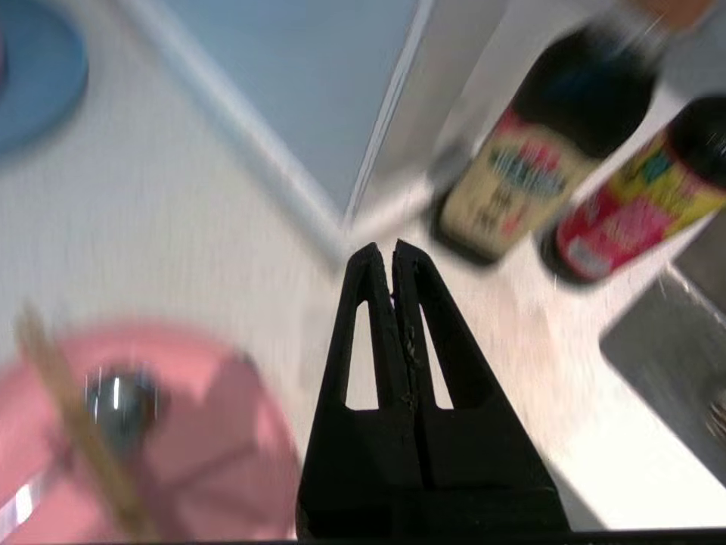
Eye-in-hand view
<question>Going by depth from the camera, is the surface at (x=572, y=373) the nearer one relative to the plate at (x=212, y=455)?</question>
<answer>no</answer>
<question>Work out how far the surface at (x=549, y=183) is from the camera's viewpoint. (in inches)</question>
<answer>12.1 inches</answer>
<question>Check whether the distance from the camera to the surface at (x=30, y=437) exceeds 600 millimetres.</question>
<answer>no</answer>
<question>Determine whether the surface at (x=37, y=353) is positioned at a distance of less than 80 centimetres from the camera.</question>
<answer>yes</answer>
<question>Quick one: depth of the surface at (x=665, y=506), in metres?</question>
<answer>0.366 metres</answer>
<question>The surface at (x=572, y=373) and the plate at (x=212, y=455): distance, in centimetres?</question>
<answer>28.6 centimetres</answer>
